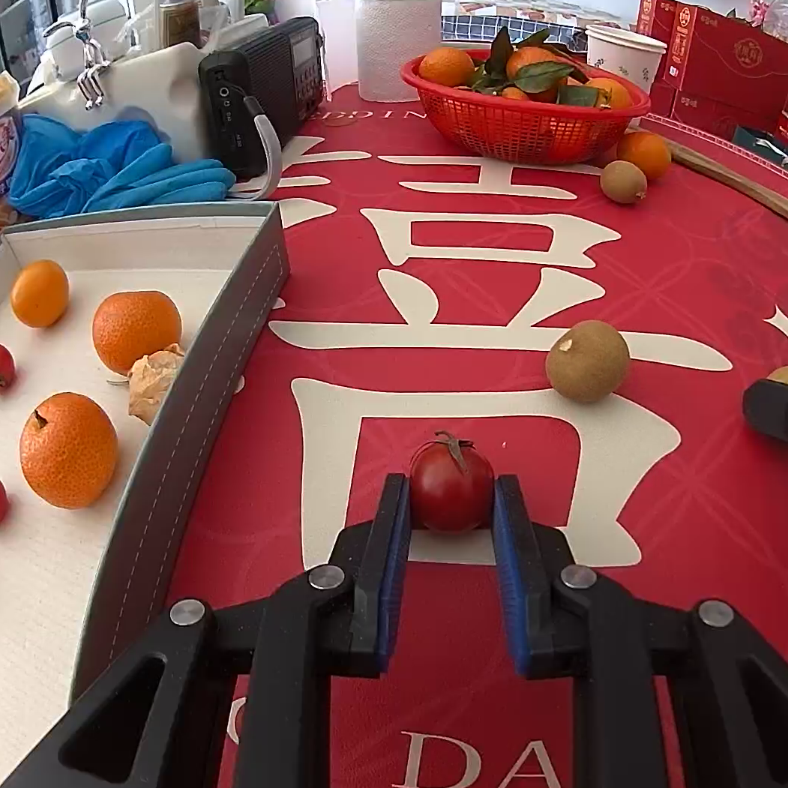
How wide must the gripper open to fit around the small red tomato at column 449, row 473 in centimeters? Tell me briefly. 2 centimetres or so.
Out of the brown kiwi-like fruit at column 591, row 358 and the black radio, which is closer in? Answer in a sentence. The brown kiwi-like fruit is closer to the camera.
Planning a pinch grasp on the brown kiwi-like fruit at column 591, row 358: how wide is it in centimeters? Tell me briefly. Approximately 3 centimetres.
distance from camera to the small red tomato at column 449, row 473 in centimeters? Answer in a sentence. The small red tomato at column 449, row 473 sits about 11 centimetres away.
